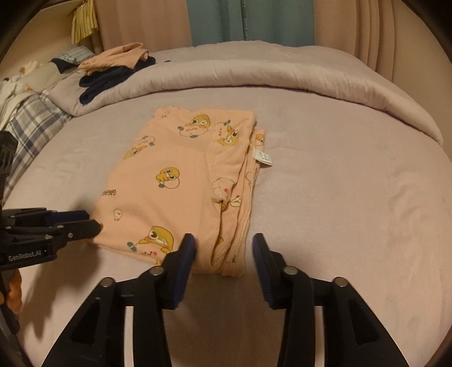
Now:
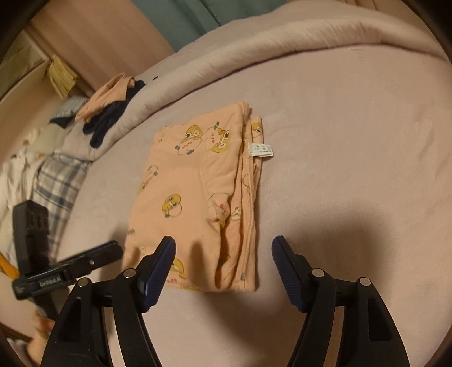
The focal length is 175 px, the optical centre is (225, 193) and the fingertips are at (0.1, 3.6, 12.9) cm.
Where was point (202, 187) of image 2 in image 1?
[207, 169]
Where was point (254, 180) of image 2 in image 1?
[253, 179]
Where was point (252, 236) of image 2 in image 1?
[246, 225]
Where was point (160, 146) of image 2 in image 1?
[161, 122]
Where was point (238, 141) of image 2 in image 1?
[247, 142]
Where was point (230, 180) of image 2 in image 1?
[237, 171]
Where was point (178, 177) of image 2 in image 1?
[180, 154]
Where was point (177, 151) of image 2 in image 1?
[180, 132]
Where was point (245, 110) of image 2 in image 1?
[255, 120]
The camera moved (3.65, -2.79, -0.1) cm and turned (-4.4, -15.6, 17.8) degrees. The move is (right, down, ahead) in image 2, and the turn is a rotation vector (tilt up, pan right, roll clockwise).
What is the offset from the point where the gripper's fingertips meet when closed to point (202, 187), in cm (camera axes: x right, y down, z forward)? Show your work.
Match in image 1: (207, 169)
Lens distortion: small
Without the rotation = (207, 169) rotated by (4.4, 15.6, -17.8) degrees = (246, 155)
Disparity in x = 246 − 202 = 44 px
Pixels from centre = 246 − 225 = 21 px
Depth = (focal length × move right − pixels from centre × move ahead) / disparity = (175 × 3.65 − 21 × (-0.1)) / 44 = (638.75 − (-2.1)) / 44 = 640.85 / 44 = 14.6 cm
Right of the camera = (x − centre x) × depth / focal length = (202 − 225) × 14.6 / 175 = -1.9 cm
Down from the camera = (y − centre y) × depth / focal length = (187 − 193) × 14.6 / 175 = -0.5 cm
Offset = (right, down, depth) − fingertips = (-1.9, -0.5, 14.6) − (0.1, 3.6, 12.9) = (-2.0, -4.1, 1.7) cm
Would the fingertips close on that exact spot? no
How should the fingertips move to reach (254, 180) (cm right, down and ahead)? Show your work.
Match in image 1: (253, 179)
Lens distortion: small
Without the rotation = (253, 179) rotated by (4.4, 15.6, -17.8) degrees = (297, 147)
Disparity in x = 297 − 254 = 43 px
Pixels from centre = 297 − 225 = 72 px
Depth = (focal length × move right − pixels from centre × move ahead) / disparity = (175 × 3.65 − 72 × (-0.1)) / 43 = (638.75 − (-7.2)) / 43 = 645.95 / 43 = 15.0 cm
Right of the camera = (x − centre x) × depth / focal length = (254 − 225) × 15.0 / 175 = 2.5 cm
Down from the camera = (y − centre y) × depth / focal length = (180 − 193) × 15.0 / 175 = -1.1 cm
Offset = (right, down, depth) − fingertips = (2.5, -1.1, 15.0) − (0.1, 3.6, 12.9) = (2.4, -4.7, 2.1) cm
Would the fingertips close on that exact spot? no
